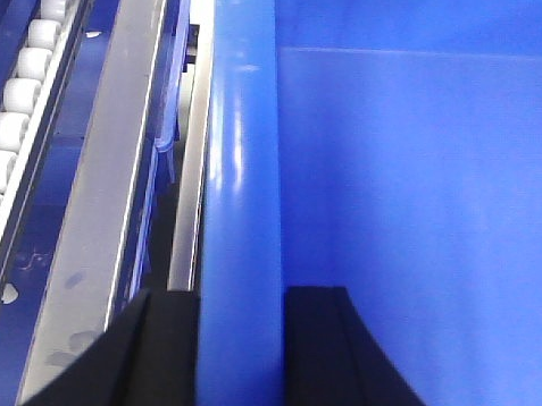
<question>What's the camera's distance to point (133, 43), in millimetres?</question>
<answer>Its depth is about 397 mm.</answer>
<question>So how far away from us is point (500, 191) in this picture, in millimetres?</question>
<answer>Looks like 306 mm.</answer>
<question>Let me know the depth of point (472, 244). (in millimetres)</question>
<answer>292 mm.</answer>
